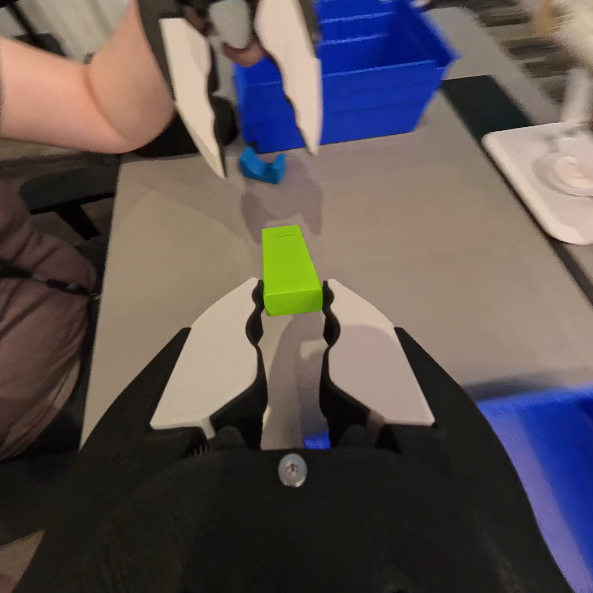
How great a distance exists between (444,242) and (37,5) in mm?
2935

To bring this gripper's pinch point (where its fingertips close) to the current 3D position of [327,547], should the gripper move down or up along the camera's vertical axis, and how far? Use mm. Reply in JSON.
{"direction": "down", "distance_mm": 48}

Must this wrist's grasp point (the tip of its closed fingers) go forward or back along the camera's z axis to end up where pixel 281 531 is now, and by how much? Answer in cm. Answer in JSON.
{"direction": "back", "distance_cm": 10.3}

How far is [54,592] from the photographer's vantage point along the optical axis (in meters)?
0.037

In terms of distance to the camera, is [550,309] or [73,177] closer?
[550,309]

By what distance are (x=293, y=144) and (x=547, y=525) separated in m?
0.528

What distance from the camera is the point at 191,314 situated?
0.976 ft

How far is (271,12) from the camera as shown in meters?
0.154

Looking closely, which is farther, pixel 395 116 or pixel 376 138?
pixel 376 138

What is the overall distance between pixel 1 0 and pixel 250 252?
0.840 metres

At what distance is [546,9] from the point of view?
30.0 centimetres

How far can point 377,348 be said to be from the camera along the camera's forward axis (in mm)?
85

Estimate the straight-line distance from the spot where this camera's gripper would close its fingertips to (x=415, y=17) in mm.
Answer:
516

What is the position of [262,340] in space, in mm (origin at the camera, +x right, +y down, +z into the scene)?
(-39, 50, 285)

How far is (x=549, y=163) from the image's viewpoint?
0.373 metres

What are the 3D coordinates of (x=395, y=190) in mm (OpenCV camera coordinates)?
(147, -158, 371)

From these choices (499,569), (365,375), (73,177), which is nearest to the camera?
(499,569)

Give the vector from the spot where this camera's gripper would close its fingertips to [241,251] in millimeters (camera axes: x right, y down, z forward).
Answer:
(-72, -53, 187)

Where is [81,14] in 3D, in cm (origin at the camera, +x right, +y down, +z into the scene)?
(-147.7, -193.3, 170.8)

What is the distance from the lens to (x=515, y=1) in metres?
2.241

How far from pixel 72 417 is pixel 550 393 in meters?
0.565

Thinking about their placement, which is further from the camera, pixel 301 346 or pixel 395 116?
pixel 395 116

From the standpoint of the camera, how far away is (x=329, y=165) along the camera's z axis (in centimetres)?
39.2

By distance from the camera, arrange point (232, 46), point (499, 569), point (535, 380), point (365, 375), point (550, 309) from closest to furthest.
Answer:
point (499, 569), point (365, 375), point (232, 46), point (535, 380), point (550, 309)

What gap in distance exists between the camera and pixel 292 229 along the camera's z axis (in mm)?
177

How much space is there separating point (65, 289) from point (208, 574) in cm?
46.5

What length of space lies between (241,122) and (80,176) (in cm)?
43.4
